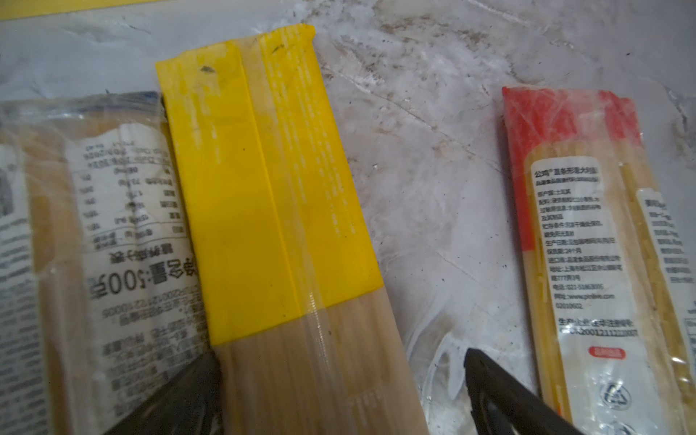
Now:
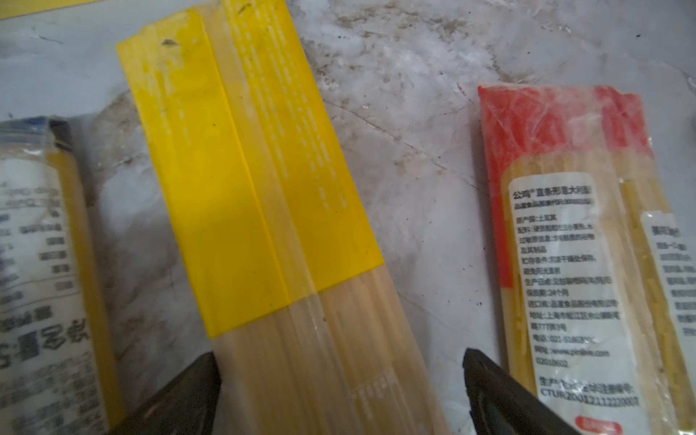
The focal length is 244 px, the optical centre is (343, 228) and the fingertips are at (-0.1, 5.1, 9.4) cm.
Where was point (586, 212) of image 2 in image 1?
[594, 188]
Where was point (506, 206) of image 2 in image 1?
[528, 183]
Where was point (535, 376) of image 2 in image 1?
[555, 318]
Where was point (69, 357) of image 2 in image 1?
[186, 286]
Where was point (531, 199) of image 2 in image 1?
[550, 177]
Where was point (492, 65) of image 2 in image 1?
[510, 71]
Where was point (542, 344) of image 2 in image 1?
[560, 292]
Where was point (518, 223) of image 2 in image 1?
[539, 196]
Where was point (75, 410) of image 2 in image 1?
[194, 328]
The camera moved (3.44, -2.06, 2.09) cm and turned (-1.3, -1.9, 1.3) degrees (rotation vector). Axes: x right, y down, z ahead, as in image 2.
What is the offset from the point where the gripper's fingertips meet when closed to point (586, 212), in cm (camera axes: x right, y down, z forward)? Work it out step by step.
Same point in image 1: (594, 188)
Lens distortion: small
Without the rotation = (594, 188) rotated by (1.3, 1.9, -1.3) degrees = (611, 175)
Disparity in y = 175 - 212 = -37 px
Pixels from centre = 175 - 228 = -53 px
Depth = (focal length * move down - pixels from centre * move ahead) / disparity = (244 * (-2.06) - (-53) * 2.09) / (-37) = (-502.64 - (-110.77)) / (-37) = -391.87 / (-37) = 10.6 cm
Right of the camera = (x - centre x) * depth / focal length = (586 - 343) * 10.6 / 244 = 10.6 cm
Down from the camera = (y - centre y) * depth / focal length = (212 - 228) * 10.6 / 244 = -0.7 cm
From the fingertips = (right, down, depth) - fingertips = (10.6, -0.7, 10.6) - (-0.1, 5.1, 9.4) = (10.7, -5.8, 1.2) cm
Between the fingers? no
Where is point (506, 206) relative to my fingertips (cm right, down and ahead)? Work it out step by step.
Same point in image 1: (528, 183)
Lens distortion: small
Without the rotation = (528, 183) rotated by (1.3, 1.9, -1.3) degrees = (541, 172)
Disparity in x = 541 - 506 = 35 px
Pixels from centre = 541 - 343 = 198 px
Depth = (focal length * move right - pixels from centre * move ahead) / disparity = (244 * 3.44 - 198 * 2.09) / 35 = (839.36 - 413.82) / 35 = 425.54 / 35 = 12.2 cm
Right of the camera = (x - centre x) * depth / focal length = (506 - 343) * 12.2 / 244 = 8.2 cm
Down from the camera = (y - centre y) * depth / focal length = (206 - 228) * 12.2 / 244 = -1.1 cm
From the fingertips = (right, down, depth) - fingertips = (8.2, -1.1, 12.2) - (-0.1, 5.1, 9.4) = (8.3, -6.2, 2.8) cm
Between the fingers? no
